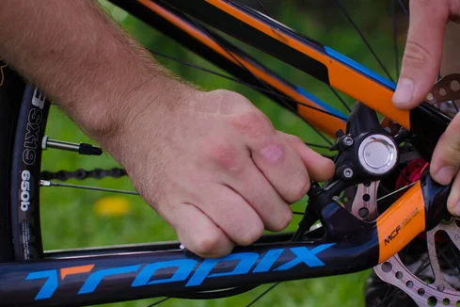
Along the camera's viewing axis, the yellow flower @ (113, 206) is 948mm out.
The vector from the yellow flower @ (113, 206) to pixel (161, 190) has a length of 502mm.
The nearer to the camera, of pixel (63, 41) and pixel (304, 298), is pixel (63, 41).
